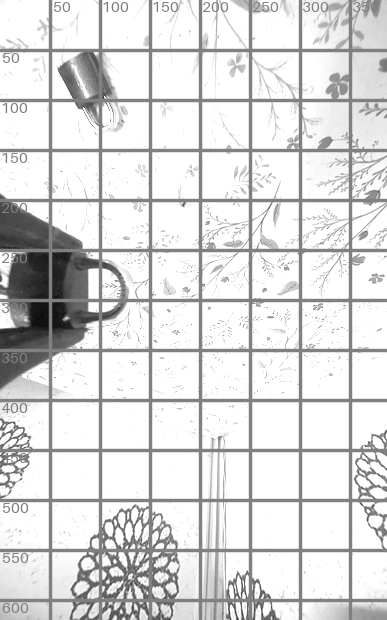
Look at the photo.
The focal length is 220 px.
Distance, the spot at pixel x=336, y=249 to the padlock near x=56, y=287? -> 281 millimetres.
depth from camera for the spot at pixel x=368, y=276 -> 279 millimetres.
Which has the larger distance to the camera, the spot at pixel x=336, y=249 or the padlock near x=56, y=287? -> The spot at pixel x=336, y=249.
